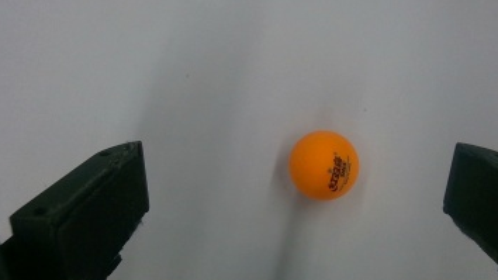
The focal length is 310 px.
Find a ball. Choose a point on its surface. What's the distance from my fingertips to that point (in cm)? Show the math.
Where the fingertips would meet: at (294, 152), depth: about 11.4 cm
Ball: at (324, 166), depth: about 16.1 cm
Ahead = object depth - fingertip depth = 16.1 - 11.4 = 4.7 cm
Right of the fingertips: about 2.0 cm
Down from the fingertips: about 1.1 cm
Straight-line distance = sqrt(ahead^2 + right^2 + down^2) = sqrt(4.7^2 + 2.0^2 + 1.1^2) = 5.2 cm
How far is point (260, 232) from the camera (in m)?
0.196
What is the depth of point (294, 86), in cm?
21.3
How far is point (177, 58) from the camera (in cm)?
22.9
